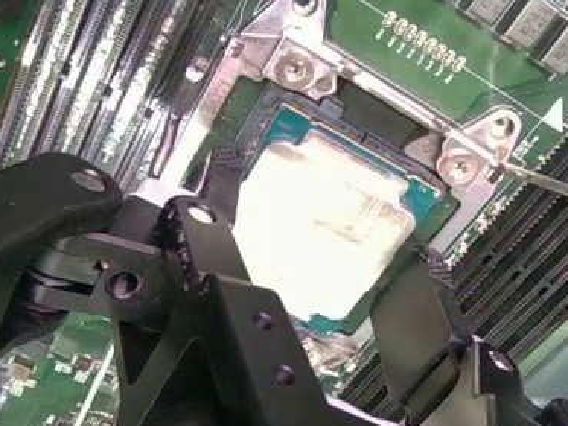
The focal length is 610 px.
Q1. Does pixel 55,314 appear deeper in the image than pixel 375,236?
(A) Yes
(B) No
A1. (B)

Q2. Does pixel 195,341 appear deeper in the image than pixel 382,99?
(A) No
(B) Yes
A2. (A)

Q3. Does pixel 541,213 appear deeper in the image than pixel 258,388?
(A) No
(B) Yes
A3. (B)

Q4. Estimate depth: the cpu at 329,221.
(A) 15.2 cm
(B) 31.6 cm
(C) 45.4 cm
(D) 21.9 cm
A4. (A)

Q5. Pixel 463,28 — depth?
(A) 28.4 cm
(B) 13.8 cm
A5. (B)

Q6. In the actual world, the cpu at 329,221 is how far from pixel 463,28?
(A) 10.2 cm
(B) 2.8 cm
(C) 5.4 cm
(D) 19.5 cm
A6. (C)

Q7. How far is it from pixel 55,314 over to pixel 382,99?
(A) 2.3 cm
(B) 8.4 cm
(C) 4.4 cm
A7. (B)

